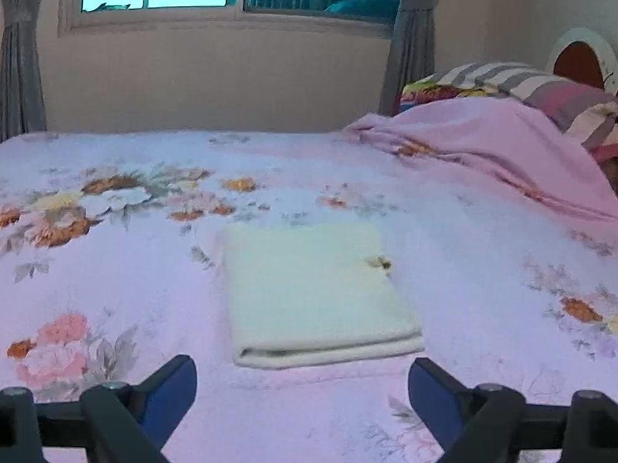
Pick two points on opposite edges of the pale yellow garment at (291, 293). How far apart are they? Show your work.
Real size: about 17.6 cm
Endpoints: (226, 301), (393, 283)
Size in the image = sqrt((393 - 226)^2 + (301 - 283)^2) = 168 px
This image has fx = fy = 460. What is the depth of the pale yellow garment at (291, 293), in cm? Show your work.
Depth = focal length * real size / size in the image = 460 * 17.6 / 168 = 48.2 cm
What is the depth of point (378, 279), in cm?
48.6
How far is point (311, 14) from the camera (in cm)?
191.2
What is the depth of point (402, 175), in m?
0.979
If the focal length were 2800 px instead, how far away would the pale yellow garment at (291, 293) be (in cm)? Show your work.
Depth = focal length * real size / size in the image = 2800 * 17.6 / 168 = 293.3 cm
